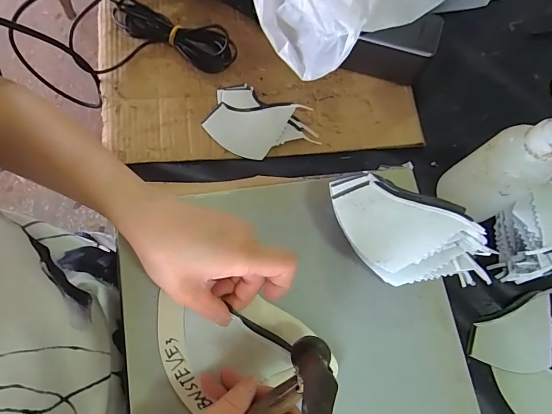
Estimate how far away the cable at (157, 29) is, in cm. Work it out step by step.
Edge pixels: (115, 3), (235, 61)
Real span ~ 15.3 cm
Span in pixels = sqrt((235 - 115)**2 + (61 - 3)**2) = 133 px
Focal length ~ 360 px
Depth = focal length * real span / span in pixels = 360 * 15.3 / 133 = 41.4 cm
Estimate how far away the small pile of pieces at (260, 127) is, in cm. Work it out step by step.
Edge pixels: (215, 106), (319, 143)
Real span ~ 12.2 cm
Span in pixels = sqrt((319 - 215)**2 + (143 - 106)**2) = 110 px
Depth = focal length * real span / span in pixels = 360 * 12.2 / 110 = 39.9 cm
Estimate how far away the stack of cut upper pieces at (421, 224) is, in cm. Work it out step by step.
Edge pixels: (329, 189), (492, 253)
Real span ~ 14.9 cm
Span in pixels = sqrt((492 - 329)**2 + (253 - 189)**2) = 175 px
Depth = focal length * real span / span in pixels = 360 * 14.9 / 175 = 30.7 cm
